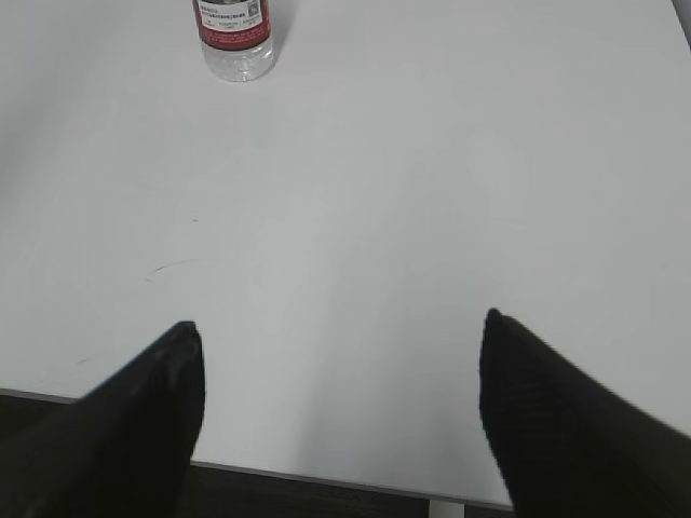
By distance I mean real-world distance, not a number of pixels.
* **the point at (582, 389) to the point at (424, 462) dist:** 247 mm
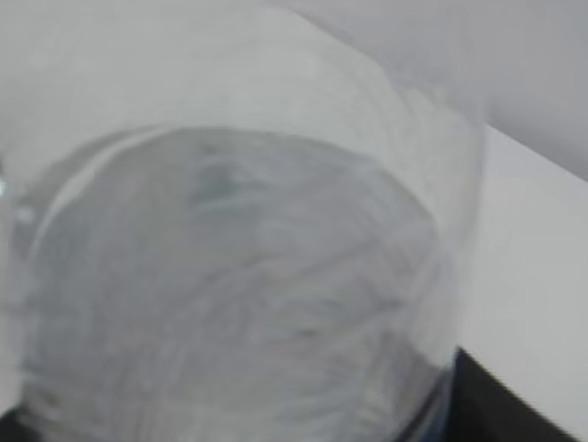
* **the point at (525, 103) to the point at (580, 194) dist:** 64 mm
